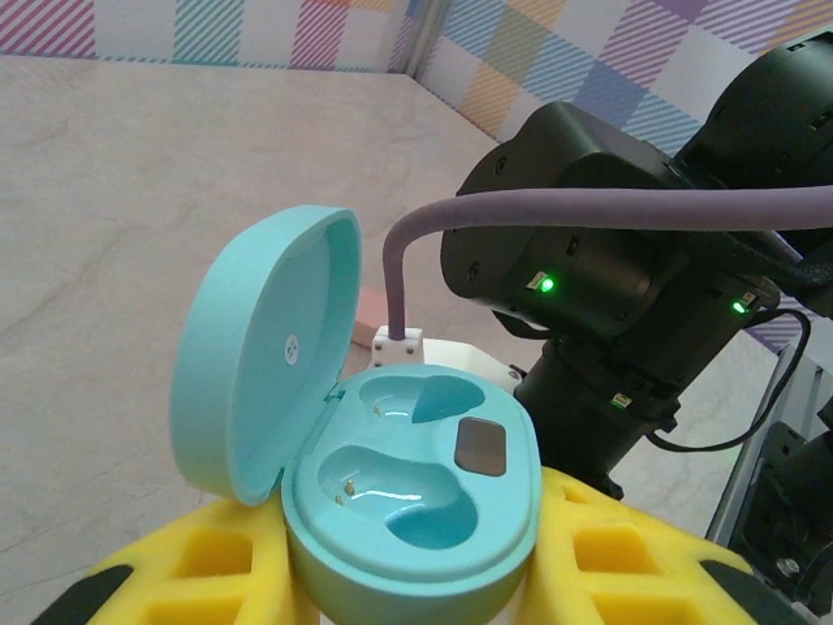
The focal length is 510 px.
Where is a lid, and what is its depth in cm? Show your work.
Location: (264, 341)
Edges: (214, 493), (310, 206)
Size in pixels = sqrt((310 - 214)**2 + (493 - 206)**2) = 303 px
Real size ~ 4.4 cm
Distance from the camera = focal length * real size / size in pixels = 510 * 4.4 / 303 = 7.4 cm
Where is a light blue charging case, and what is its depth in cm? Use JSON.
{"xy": [378, 508], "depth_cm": 7.5}
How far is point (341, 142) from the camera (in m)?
0.603
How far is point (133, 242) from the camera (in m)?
0.368
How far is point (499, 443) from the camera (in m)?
0.086
